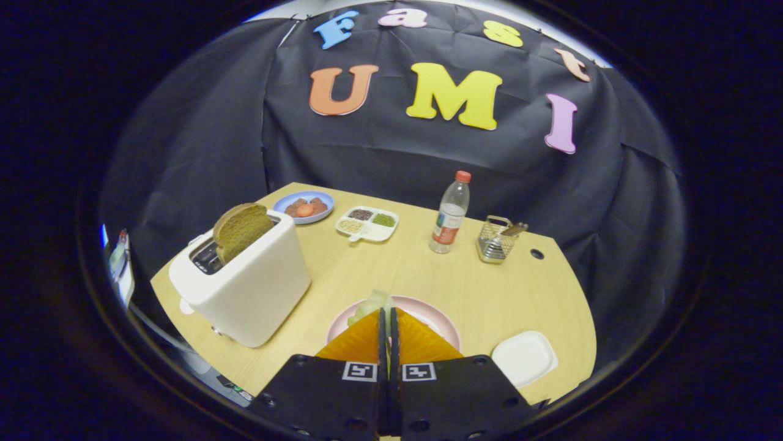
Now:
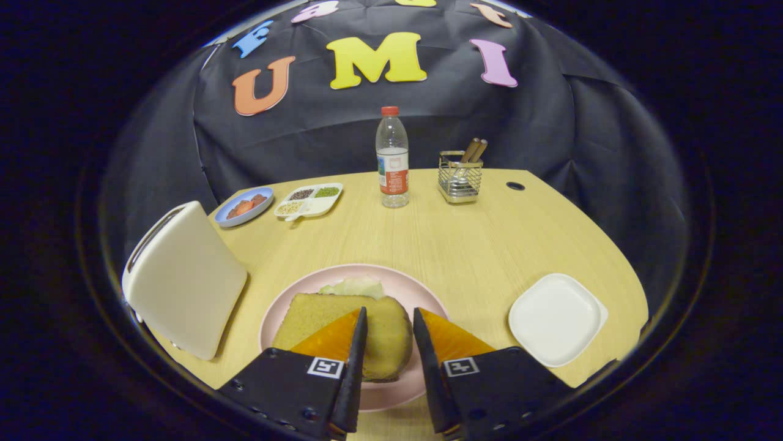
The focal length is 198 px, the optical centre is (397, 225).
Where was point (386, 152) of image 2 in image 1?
[449, 210]
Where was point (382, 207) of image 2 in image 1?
[429, 249]
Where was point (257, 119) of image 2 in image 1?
[328, 120]
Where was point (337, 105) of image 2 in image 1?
[407, 132]
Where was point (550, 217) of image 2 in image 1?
[552, 286]
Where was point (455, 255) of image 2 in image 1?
[473, 303]
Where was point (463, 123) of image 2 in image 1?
[514, 181]
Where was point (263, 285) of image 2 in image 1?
[323, 292]
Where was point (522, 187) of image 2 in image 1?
[542, 256]
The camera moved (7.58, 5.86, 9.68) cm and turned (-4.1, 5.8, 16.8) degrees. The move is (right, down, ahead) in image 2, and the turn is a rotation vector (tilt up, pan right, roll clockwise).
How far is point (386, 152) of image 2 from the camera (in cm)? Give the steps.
In image 1: (449, 210)
Lens distortion: too large to triangulate
Estimated depth: about 33.9 cm
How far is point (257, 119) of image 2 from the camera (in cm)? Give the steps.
In image 1: (328, 120)
Lens distortion: too large to triangulate
Estimated depth: about 53.1 cm
